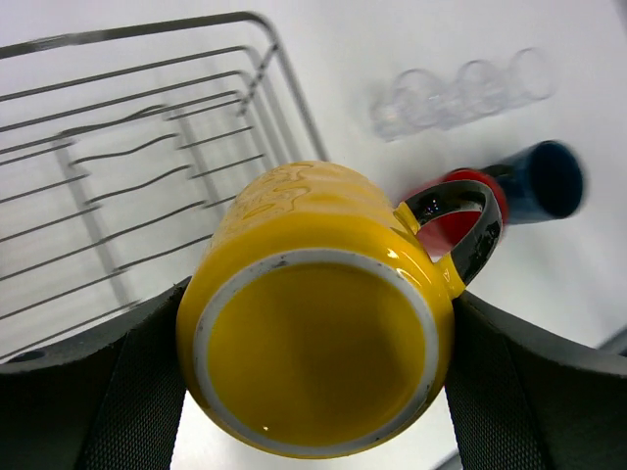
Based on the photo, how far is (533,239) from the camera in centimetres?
50.9

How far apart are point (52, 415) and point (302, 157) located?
0.378 metres

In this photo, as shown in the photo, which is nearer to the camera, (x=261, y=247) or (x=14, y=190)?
(x=261, y=247)

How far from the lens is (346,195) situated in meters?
0.113

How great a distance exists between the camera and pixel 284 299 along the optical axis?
95 mm

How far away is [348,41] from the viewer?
18.00 inches

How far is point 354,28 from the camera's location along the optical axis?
1.513 ft

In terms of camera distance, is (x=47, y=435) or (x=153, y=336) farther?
(x=153, y=336)

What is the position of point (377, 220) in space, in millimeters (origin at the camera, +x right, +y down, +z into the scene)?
(15, -4, 98)

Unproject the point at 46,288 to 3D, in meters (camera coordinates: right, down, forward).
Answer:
(-0.239, 0.045, 0.333)

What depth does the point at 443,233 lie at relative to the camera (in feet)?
1.227

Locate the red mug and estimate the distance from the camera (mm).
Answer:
(441, 234), 376 mm

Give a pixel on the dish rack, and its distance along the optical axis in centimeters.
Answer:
(296, 98), 42.9 centimeters

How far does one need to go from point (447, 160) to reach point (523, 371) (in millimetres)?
439

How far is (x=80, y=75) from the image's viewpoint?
0.361 metres

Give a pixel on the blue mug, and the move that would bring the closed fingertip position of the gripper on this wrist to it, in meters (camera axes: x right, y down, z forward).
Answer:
(544, 180), offset (0.278, -0.087, 0.316)

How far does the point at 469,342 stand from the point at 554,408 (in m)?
0.039

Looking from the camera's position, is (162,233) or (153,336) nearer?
(153,336)

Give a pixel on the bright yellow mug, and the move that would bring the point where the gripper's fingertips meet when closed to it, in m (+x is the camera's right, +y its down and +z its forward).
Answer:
(313, 324), offset (0.000, 0.004, -0.052)

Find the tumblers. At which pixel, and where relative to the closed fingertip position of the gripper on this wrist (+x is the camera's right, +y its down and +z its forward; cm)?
[460, 88], offset (18.8, -21.3, 35.0)

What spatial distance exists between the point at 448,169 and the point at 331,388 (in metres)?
0.428

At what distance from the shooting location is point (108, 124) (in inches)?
14.24
